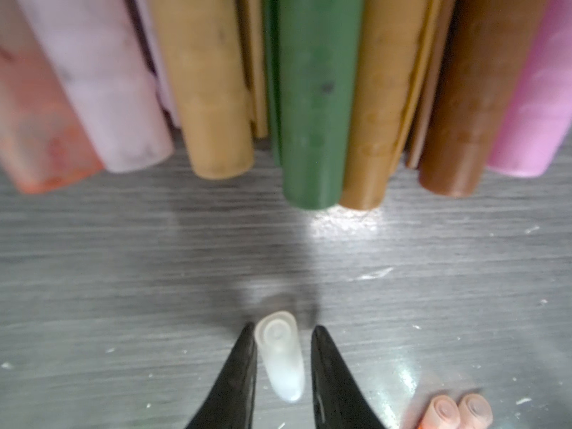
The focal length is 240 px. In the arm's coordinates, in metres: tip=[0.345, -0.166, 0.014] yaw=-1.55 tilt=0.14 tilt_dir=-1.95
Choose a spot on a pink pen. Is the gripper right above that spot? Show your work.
Pink pen: pixel (84, 31)
Going straight down, the gripper lands at: (280, 343)
Offset right in the image ≈ -0.030 m
Offset up in the image ≈ 0.094 m
Image right, in the arm's axes = (cos(yaw), sin(yaw)) = (cos(-1.55), sin(-1.55)) = (0.021, -1.000)
Image up, in the arm's axes = (-sin(yaw), cos(yaw)) = (1.000, 0.021)
Move = offset right × image right + offset up × image up = -0.030 × (0.021, -1.000) + 0.094 × (1.000, 0.021) = (0.093, 0.032) m
Goal = tip + move = (0.345, -0.166) + (0.093, 0.032) = (0.438, -0.134) m
Distance to move = √(0.093² + 0.032²) = 0.098 m
Lined up (within 0.02 m)? 0.098 ≥ 0.02, so no
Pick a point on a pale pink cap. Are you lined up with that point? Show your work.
Pale pink cap: pixel (475, 408)
Going straight down, the gripper lands at: (280, 343)
Offset right in the image ≈ 0.124 m
Offset up in the image ≈ -0.091 m
Image right, in the arm's axes = (cos(yaw), sin(yaw)) = (cos(-1.55), sin(-1.55)) = (0.021, -1.000)
Image up, in the arm's axes = (-sin(yaw), cos(yaw)) = (1.000, 0.021)
Move = offset right × image right + offset up × image up = 0.124 × (0.021, -1.000) + (-0.091) × (1.000, 0.021) = (-0.088, -0.126) m
Goal = tip + move = (0.345, -0.166) + (-0.088, -0.126) = (0.257, -0.292) m
Distance to move = √((-0.088)² + (-0.126)²) = 0.154 m
Lined up (within 0.02 m)? 0.154 ≥ 0.02, so no
